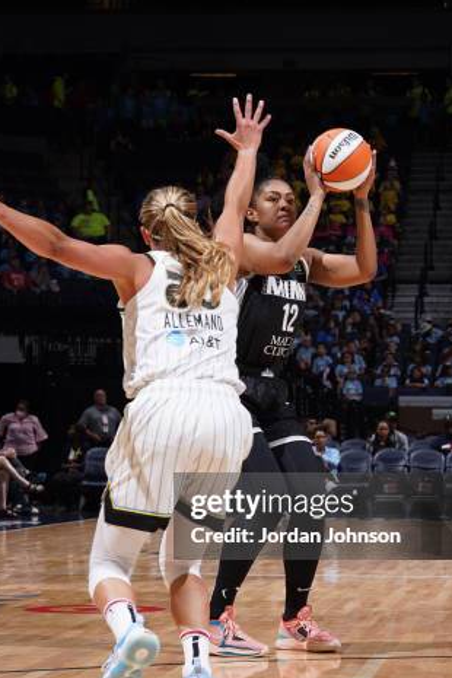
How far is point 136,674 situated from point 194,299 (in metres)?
1.25

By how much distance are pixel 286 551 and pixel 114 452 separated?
1.89 meters

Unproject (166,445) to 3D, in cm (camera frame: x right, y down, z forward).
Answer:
(-20, 35, 487)

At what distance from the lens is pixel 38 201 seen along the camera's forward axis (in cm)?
2742

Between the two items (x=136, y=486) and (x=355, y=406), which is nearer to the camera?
(x=136, y=486)

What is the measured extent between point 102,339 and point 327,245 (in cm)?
538

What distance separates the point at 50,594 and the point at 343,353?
514 inches

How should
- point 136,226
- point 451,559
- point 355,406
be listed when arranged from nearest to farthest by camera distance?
point 451,559, point 355,406, point 136,226

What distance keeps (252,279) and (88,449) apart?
1278 centimetres

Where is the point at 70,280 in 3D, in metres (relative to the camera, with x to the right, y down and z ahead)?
(-2.57, -0.96, 24.40)

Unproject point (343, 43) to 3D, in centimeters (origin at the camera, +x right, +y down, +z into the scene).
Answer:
(260, -655, 3273)

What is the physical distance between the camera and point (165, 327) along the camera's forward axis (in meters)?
5.01

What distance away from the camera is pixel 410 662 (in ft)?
20.7

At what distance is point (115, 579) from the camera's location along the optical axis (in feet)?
16.3

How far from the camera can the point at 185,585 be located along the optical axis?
513cm

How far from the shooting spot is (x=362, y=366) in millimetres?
22085

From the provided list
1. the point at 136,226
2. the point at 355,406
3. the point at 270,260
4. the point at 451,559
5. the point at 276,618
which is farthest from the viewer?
the point at 136,226

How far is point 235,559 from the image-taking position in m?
6.72

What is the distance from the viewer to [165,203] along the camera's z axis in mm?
5181

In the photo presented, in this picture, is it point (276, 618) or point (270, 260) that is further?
point (276, 618)

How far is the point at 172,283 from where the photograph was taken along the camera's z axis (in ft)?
16.5

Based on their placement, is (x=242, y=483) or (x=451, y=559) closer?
(x=242, y=483)

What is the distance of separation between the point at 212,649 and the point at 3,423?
13748 mm
